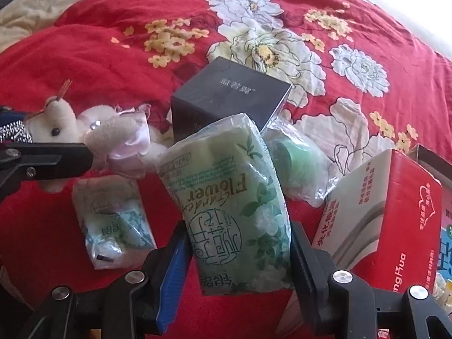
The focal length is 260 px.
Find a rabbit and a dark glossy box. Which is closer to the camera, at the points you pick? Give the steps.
Rabbit: at (78, 129), depth ≈ 12.9 cm
Dark glossy box: at (230, 99), depth ≈ 19.2 cm
Compare the depths: 12.9 < 19.2
Answer: rabbit
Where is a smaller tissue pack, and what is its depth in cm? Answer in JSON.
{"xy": [112, 221], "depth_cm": 17.1}
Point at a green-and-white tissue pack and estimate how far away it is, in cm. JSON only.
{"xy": [234, 200], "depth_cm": 10.4}
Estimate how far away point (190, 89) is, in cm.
19.4
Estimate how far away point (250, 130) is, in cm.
10.5
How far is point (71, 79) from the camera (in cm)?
24.1
